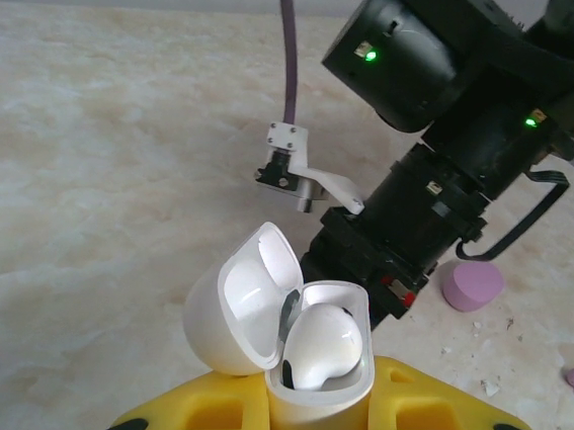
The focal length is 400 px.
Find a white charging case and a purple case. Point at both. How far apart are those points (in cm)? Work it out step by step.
White charging case: at (316, 414), depth: about 6.9 cm
Purple case: at (473, 283), depth: about 34.9 cm
Difference across the image: about 13.8 cm
Depth difference = 34.9 - 6.9 = 28.0 cm
Distance = sqrt(difference across the image^2 + depth difference^2) = sqrt(13.8^2 + 28.0^2) = 31.2 cm
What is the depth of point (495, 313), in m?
0.368
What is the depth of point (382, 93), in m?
0.191
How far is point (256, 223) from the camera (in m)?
0.348
